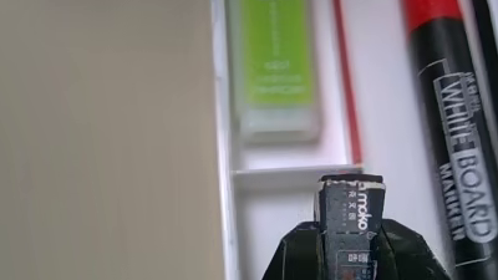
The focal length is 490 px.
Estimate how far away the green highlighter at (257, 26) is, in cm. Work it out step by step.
Real size ≈ 2.4 cm
Edges: (230, 28), (309, 23)
Apparent size = √((309 − 230)² + (28 − 23)²) = 79 px
Depth = focal length × real size / apparent size = 490 × 2.4 / 79 = 14.9 cm
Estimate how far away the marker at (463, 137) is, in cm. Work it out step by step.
Real size ≈ 1.6 cm
Edges: (432, 144), (488, 132)
Apparent size = √((488 − 432)² + (144 − 132)²) = 57 px
Depth = focal length × real size / apparent size = 490 × 1.6 / 57 = 13.8 cm
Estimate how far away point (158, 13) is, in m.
0.154
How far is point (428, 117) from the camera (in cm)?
14.6
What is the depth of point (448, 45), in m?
0.146
